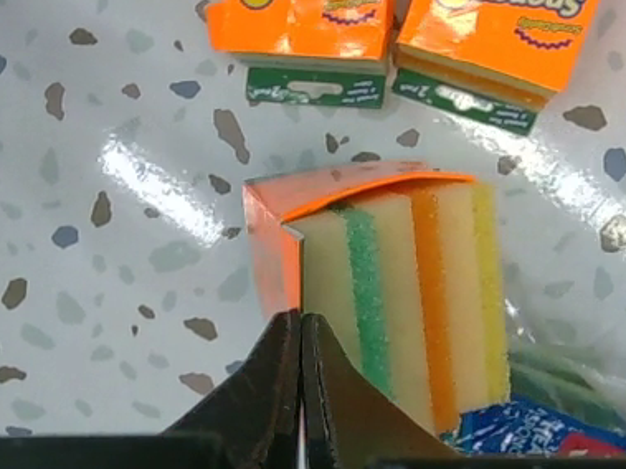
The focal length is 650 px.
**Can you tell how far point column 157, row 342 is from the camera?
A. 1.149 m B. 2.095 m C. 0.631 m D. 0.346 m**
D.

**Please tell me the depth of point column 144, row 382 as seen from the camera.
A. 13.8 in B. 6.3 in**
A.

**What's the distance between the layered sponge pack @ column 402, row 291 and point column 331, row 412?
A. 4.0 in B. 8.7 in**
A.

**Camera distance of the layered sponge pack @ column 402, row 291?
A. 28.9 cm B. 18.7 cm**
B.

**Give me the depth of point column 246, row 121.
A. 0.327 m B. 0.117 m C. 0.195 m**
A.

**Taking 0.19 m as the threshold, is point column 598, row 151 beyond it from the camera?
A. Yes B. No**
A.

